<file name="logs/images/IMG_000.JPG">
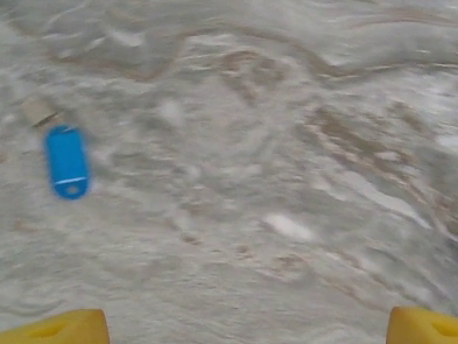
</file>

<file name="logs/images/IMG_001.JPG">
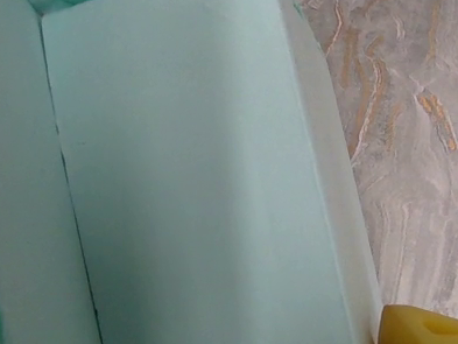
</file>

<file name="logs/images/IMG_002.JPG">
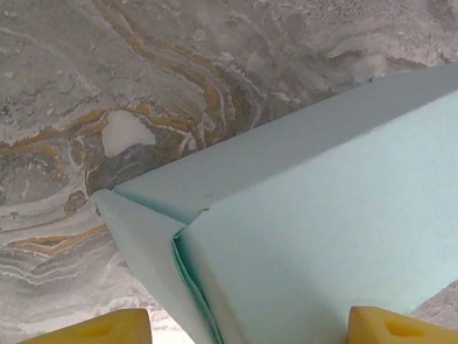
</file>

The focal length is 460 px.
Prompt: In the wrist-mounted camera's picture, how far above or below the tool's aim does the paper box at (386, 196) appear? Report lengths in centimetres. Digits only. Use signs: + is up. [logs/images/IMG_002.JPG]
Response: 2

